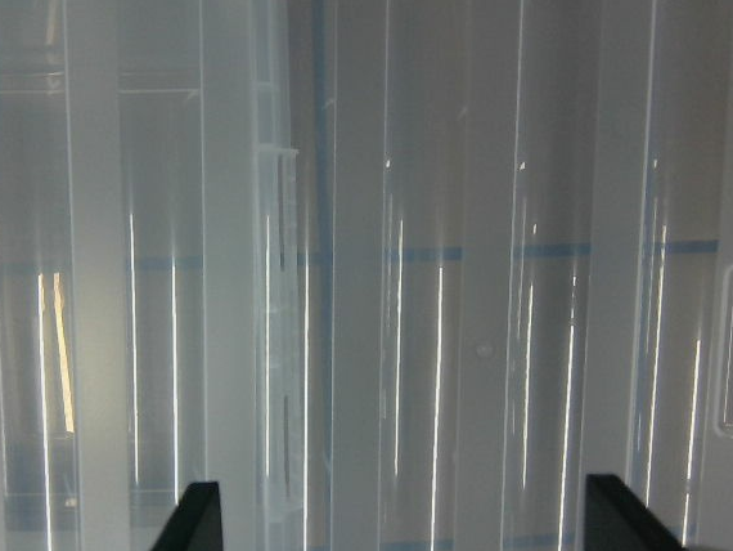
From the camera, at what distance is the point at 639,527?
120mm

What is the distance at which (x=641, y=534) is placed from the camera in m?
0.117

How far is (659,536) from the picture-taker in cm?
11.6

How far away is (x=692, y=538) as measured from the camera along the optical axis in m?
0.385

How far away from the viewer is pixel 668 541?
0.114m

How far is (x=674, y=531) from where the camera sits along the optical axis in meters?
0.384
